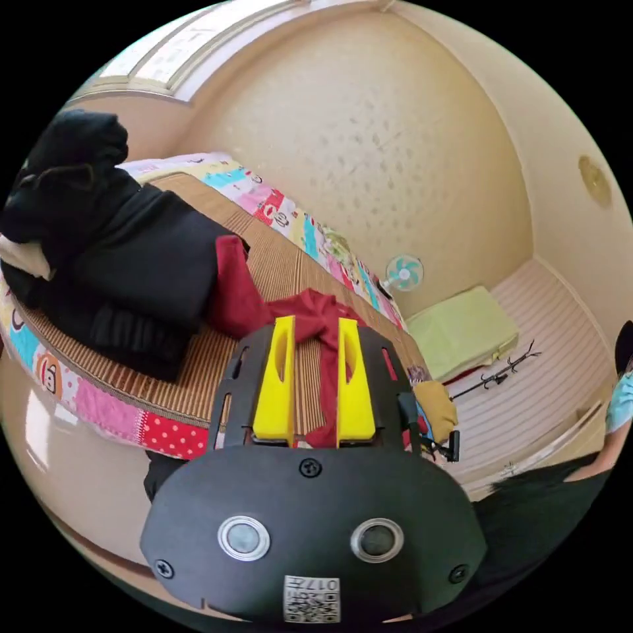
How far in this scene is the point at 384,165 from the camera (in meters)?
1.362

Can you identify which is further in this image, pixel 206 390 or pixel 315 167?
pixel 315 167

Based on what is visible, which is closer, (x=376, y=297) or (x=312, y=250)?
(x=312, y=250)

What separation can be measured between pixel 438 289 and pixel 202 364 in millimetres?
2952

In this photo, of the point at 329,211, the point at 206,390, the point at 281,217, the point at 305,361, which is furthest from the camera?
the point at 329,211

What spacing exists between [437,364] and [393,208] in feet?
6.804

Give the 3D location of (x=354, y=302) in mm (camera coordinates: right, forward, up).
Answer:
(230, 1226, 133)

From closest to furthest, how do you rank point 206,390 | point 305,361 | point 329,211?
point 206,390
point 305,361
point 329,211

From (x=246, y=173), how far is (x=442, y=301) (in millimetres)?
3056

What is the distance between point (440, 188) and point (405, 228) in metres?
0.641

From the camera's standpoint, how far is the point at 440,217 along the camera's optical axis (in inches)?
67.08

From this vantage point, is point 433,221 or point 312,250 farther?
point 433,221

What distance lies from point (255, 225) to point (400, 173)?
1.612m

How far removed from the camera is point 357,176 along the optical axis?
144.5 cm

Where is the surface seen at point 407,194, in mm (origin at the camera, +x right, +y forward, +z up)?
(918, 1554, 1354)

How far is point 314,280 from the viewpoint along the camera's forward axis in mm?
994

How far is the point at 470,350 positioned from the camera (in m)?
2.025

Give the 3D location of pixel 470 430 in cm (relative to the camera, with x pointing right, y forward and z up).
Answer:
(206.3, 177.8, -147.7)

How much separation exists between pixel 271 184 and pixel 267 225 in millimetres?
946

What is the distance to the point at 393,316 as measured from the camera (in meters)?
1.757

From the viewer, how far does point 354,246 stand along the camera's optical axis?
1973 millimetres

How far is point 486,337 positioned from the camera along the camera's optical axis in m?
1.936

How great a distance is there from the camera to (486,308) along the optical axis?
6.770 feet
